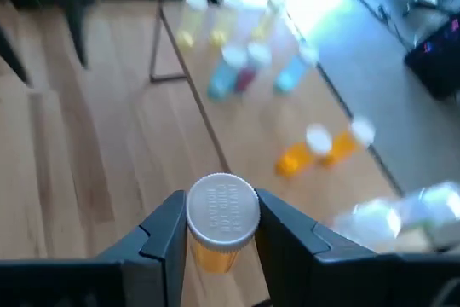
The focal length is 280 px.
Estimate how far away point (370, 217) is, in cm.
24.6
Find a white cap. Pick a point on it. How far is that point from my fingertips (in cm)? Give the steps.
Where the fingertips would meet: at (221, 201), depth ~ 10.9 cm
White cap: at (221, 209), depth ~ 9.2 cm
Ahead = object depth - fingertip depth = 9.2 - 10.9 = -1.7 cm
Right of the fingertips ~ -0.2 cm
Down from the fingertips ~ 0.0 cm
Total distance = sqrt(ahead**2 + right**2 + down**2) = sqrt((-1.7)**2 + (-0.2)**2 + 0.0**2) = 1.7 cm
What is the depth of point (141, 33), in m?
0.541
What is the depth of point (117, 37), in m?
0.522
